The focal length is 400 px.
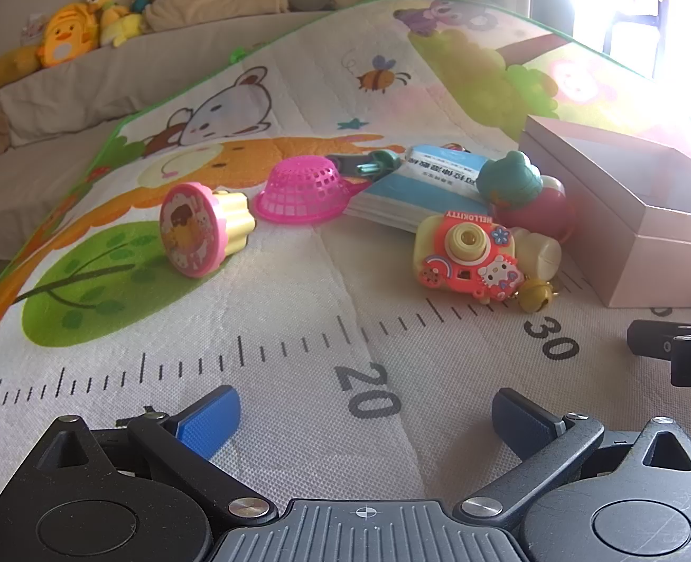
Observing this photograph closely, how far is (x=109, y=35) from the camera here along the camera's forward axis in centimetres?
97.8

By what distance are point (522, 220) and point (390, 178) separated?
0.088 m

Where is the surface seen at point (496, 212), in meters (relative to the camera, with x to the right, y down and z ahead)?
(0.092, -0.043, 0.228)

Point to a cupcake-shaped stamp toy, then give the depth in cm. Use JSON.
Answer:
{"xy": [203, 228], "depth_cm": 20.9}

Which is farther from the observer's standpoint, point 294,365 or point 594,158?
point 594,158

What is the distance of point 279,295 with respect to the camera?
21.3 cm

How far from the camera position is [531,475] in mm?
67

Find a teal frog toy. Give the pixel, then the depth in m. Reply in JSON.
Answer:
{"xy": [509, 178], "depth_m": 0.208}

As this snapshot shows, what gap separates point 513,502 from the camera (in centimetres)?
5.9

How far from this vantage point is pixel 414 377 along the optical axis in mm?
165

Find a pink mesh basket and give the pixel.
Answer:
[306,191]

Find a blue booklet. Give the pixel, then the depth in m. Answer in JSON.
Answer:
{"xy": [419, 181], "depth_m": 0.243}

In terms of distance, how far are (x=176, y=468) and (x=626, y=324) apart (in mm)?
232

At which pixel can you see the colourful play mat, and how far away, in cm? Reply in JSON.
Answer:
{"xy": [279, 286], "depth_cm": 21.9}

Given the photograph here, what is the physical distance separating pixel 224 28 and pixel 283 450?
1.253 meters

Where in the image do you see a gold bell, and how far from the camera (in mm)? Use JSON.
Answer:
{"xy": [535, 294], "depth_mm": 190}

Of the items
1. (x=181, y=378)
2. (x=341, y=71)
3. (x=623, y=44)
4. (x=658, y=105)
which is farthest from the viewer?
(x=623, y=44)

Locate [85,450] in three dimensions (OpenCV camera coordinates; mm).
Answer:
(-60, 38, 70)

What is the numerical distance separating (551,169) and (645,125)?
32.1 centimetres

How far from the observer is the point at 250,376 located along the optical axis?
164mm

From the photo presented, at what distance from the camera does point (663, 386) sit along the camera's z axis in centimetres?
14.8

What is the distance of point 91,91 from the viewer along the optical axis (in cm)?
105.2
